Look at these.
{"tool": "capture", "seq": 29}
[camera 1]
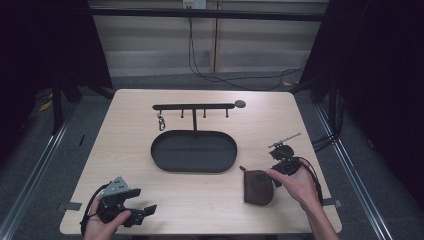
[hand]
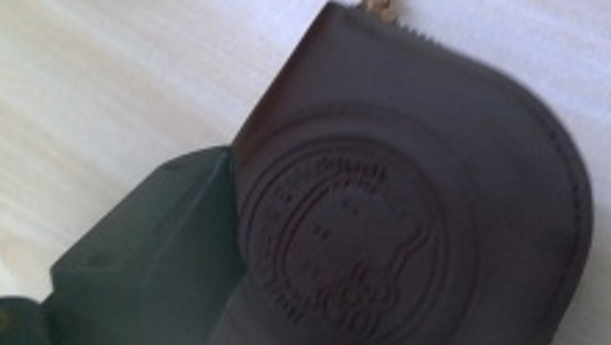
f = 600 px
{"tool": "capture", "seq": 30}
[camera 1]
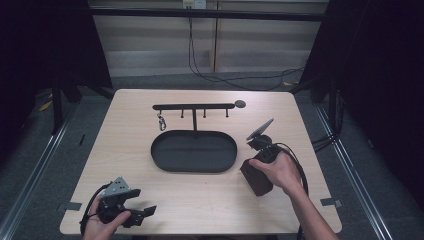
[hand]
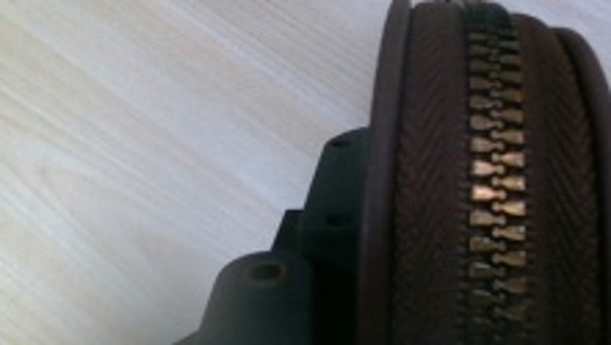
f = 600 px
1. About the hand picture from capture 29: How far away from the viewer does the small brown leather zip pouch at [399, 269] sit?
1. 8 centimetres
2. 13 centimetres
2. 13 centimetres
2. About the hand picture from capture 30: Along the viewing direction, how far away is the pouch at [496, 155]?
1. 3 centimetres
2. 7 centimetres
2. 7 centimetres
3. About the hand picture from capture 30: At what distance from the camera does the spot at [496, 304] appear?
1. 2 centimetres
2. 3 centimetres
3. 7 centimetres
3. 7 centimetres
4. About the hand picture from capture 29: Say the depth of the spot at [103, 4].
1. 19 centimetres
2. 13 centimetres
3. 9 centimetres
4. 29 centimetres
1. 19 centimetres
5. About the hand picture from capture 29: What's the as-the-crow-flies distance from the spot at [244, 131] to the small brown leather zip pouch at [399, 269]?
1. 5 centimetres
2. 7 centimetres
1. 5 centimetres
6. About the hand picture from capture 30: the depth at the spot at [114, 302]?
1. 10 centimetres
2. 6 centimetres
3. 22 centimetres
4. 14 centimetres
3. 22 centimetres
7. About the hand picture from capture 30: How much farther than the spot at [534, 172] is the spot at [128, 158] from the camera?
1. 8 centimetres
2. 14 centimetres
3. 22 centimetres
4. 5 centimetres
2. 14 centimetres
